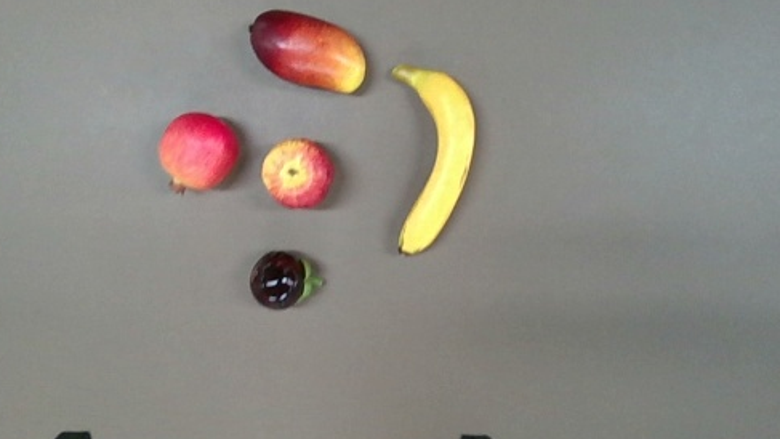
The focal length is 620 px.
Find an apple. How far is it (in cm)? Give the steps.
Position in the image: (297, 165)
Opposite edges: (261, 173), (333, 173)
Size in pixels = 333 - 261 = 72 px
Actual size ≈ 7.1 cm
Depth = focal length * actual size / size in pixels = 620 * 7.1 / 72 = 61.1 cm
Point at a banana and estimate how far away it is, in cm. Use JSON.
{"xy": [442, 96], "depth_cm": 59.9}
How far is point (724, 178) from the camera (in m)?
0.603
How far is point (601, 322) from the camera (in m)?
0.638
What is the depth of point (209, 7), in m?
0.661
